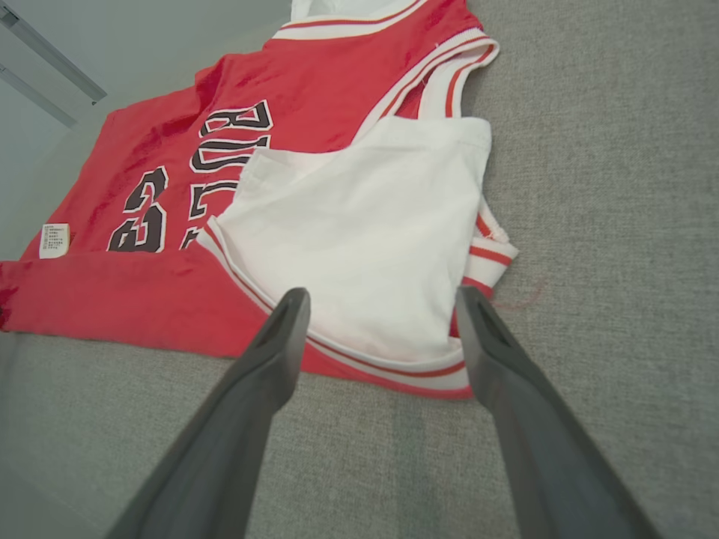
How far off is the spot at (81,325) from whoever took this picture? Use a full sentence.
In camera coordinates, the spot at (81,325) has a depth of 259 mm.
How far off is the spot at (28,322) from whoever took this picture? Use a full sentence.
In camera coordinates, the spot at (28,322) has a depth of 295 mm.
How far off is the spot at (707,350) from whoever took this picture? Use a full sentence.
In camera coordinates, the spot at (707,350) has a depth of 108 mm.
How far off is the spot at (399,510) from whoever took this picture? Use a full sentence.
In camera coordinates, the spot at (399,510) has a depth of 133 mm.
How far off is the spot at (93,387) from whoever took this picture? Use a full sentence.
In camera coordinates, the spot at (93,387) has a depth of 241 mm.
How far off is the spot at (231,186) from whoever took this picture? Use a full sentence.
In camera coordinates, the spot at (231,186) has a depth of 228 mm.
